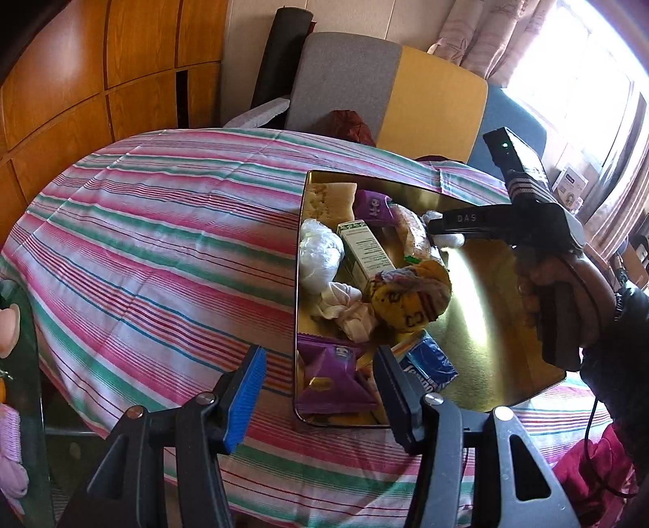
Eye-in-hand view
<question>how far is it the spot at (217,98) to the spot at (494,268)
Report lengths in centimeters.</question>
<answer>144.1cm</answer>
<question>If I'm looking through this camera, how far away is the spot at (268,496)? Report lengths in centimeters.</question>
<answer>12.3cm</answer>
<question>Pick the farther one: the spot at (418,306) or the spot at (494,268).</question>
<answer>the spot at (494,268)</answer>
